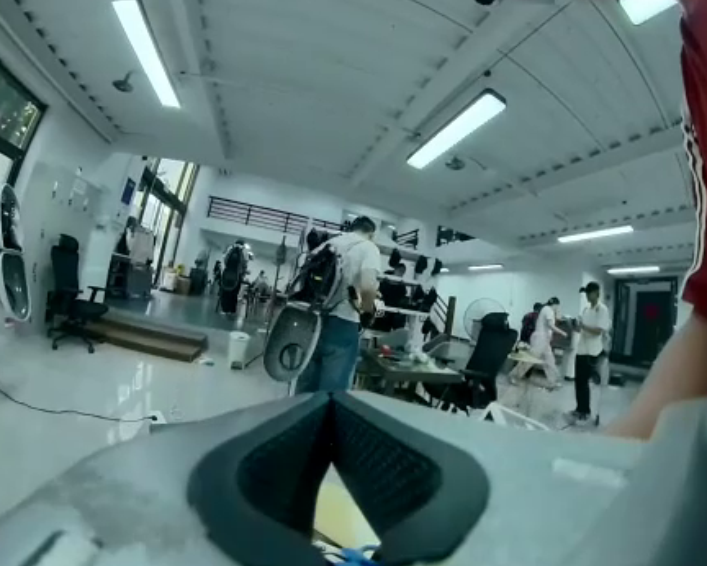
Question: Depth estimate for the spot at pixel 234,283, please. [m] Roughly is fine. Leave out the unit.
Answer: 3.80

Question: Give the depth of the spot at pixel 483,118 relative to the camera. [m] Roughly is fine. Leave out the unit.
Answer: 1.50

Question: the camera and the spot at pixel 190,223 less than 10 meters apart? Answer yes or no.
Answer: Yes

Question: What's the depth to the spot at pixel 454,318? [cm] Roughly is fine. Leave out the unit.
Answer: 604

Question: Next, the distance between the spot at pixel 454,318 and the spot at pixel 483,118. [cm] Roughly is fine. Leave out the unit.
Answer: 521

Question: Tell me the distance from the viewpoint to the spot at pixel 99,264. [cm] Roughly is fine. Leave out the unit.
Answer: 223

